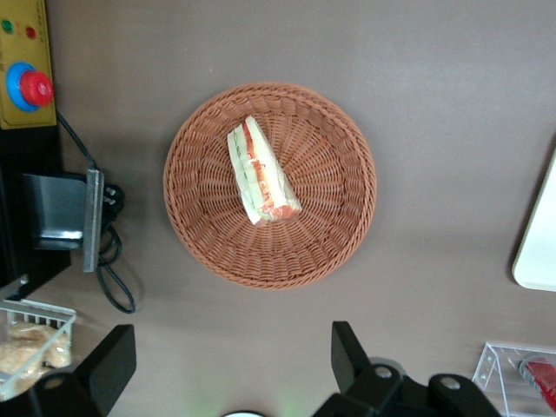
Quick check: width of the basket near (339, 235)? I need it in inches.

Just about 11.6in.

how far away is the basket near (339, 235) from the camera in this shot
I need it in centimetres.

Around 50.4cm.

